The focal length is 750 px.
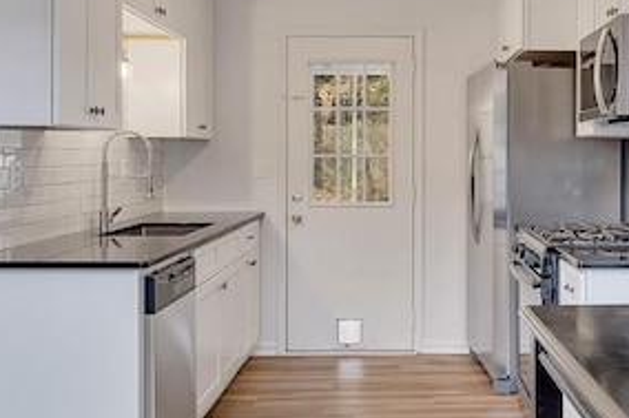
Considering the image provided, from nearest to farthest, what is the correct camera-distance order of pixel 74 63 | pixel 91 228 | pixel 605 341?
pixel 605 341
pixel 74 63
pixel 91 228

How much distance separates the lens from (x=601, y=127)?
10.8ft

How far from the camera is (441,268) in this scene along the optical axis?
4894mm

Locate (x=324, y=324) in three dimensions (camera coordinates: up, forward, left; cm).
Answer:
(-74, 498, -8)

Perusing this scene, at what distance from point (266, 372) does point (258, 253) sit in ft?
2.40

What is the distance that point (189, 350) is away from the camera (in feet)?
10.6

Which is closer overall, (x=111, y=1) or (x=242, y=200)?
(x=111, y=1)

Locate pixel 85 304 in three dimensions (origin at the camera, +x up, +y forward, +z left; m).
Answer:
(-0.32, 2.75, 0.78)

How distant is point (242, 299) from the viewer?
4405 millimetres

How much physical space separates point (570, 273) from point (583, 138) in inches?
53.8

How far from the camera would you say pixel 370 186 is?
4.93 metres

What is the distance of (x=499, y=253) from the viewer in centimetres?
393

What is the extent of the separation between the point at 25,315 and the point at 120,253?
378 millimetres

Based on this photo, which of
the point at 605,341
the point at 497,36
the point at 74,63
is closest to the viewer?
the point at 605,341

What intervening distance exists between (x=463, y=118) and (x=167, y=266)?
2545mm

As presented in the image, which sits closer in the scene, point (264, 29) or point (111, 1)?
point (111, 1)

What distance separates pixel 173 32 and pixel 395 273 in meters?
2.06

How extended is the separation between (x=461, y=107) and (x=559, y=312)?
3297 mm

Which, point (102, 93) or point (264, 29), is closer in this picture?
point (102, 93)

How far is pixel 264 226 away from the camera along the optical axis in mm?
4979

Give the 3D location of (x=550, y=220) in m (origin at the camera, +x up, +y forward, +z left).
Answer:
(-0.06, 3.78, -1.23)

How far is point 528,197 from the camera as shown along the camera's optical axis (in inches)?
149

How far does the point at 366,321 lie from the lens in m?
4.95
